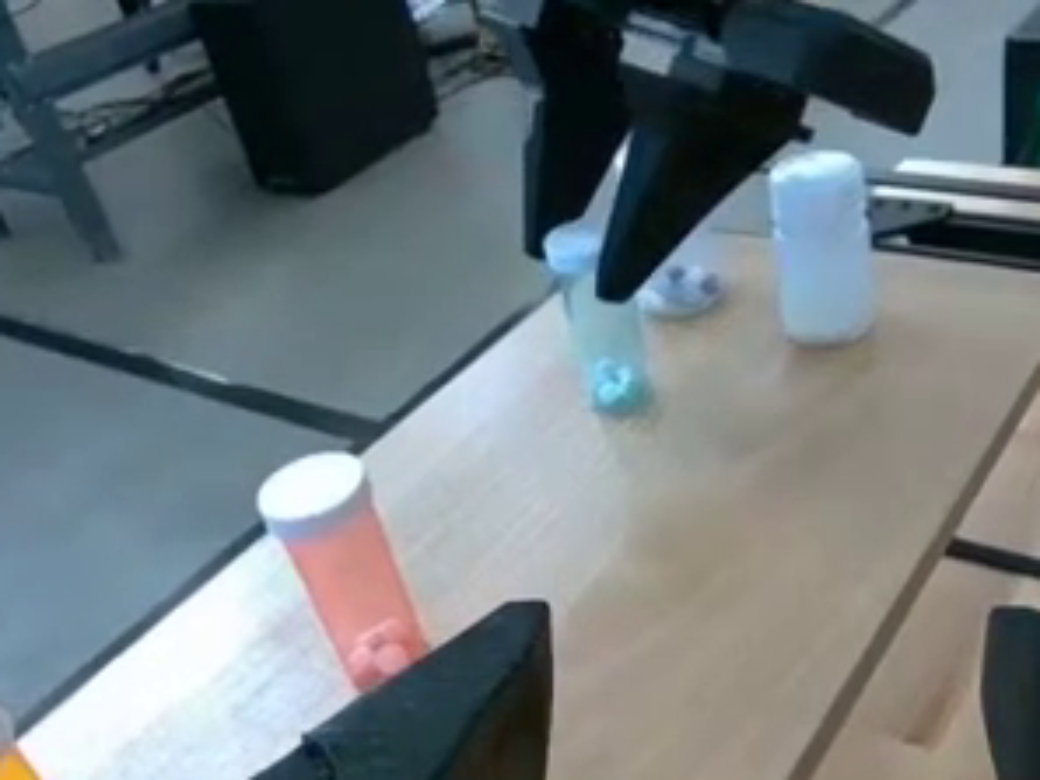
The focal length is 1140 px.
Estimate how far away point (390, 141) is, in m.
3.50
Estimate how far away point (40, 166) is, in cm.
320.0
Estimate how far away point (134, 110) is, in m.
3.29
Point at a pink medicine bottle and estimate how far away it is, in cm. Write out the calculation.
Position in the image: (316, 508)
Endpoints: (305, 589), (389, 546)
Span in the image = sqrt((389 - 305)^2 + (589 - 546)^2) = 94 px
Real span ≈ 2.3 cm
Depth = focal length * real span / span in the image = 1140 * 2.3 / 94 = 27.9 cm
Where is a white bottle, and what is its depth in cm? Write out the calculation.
Position in the image: (824, 239)
Endpoints: (815, 151), (831, 343)
Span in the image = sqrt((831 - 815)^2 + (343 - 151)^2) = 193 px
Real span ≈ 6.7 cm
Depth = focal length * real span / span in the image = 1140 * 6.7 / 193 = 39.6 cm
